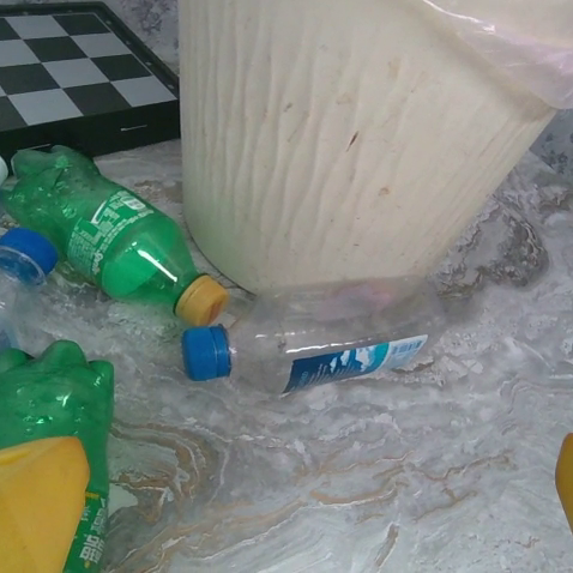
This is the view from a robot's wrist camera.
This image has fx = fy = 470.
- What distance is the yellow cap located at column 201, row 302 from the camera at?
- 27.8 cm.
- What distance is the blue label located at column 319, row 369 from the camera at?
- 27.0 cm.
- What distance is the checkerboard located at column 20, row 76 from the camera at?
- 36.9 cm.
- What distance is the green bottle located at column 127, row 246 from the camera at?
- 27.5 cm.
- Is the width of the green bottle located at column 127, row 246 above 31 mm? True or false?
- True.
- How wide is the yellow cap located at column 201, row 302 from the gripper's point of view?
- 2.5 cm.
